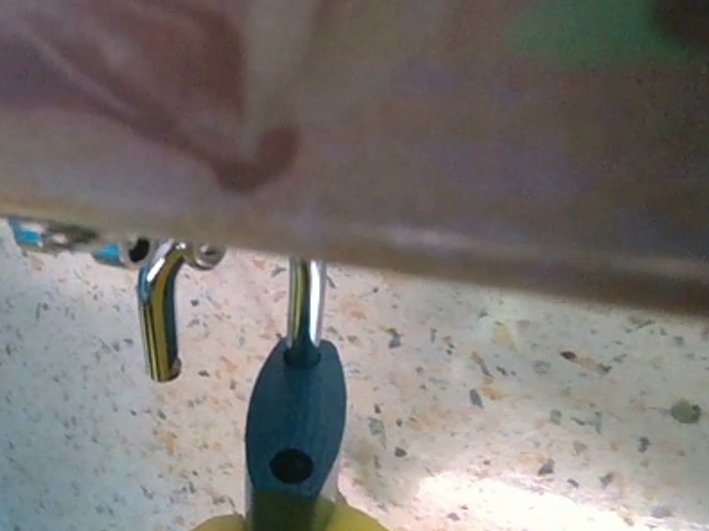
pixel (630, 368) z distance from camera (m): 0.106
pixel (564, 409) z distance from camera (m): 0.112
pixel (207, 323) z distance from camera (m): 0.149
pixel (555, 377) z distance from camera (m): 0.112
